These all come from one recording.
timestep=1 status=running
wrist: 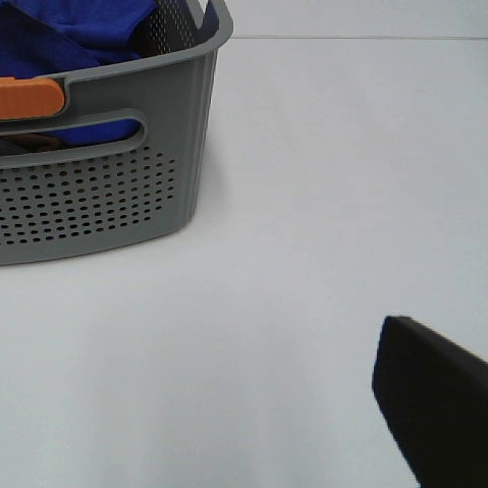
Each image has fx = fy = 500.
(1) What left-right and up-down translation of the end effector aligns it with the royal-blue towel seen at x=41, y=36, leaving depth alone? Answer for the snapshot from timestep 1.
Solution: You point straight at the royal-blue towel seen at x=41, y=36 after moving 0.113 metres left and 0.067 metres up.
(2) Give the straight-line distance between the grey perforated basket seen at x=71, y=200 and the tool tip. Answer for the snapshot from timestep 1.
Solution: The distance separating the grey perforated basket seen at x=71, y=200 from the fingertips is 0.276 metres.
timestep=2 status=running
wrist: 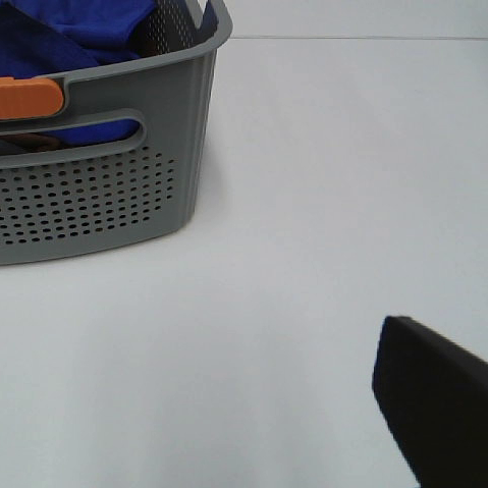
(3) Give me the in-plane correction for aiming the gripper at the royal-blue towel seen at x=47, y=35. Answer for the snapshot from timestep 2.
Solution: To line the gripper up with the royal-blue towel seen at x=47, y=35, it should move 0.108 metres left and 0.068 metres up.
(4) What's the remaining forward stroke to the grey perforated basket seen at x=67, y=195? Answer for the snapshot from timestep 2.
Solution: Depth-wise, along the approach, the grey perforated basket seen at x=67, y=195 lies in front of the fingers by 0.259 metres.
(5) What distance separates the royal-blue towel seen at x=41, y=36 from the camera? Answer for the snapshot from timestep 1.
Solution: Along the camera's viewing axis, the royal-blue towel seen at x=41, y=36 is 0.444 metres out.
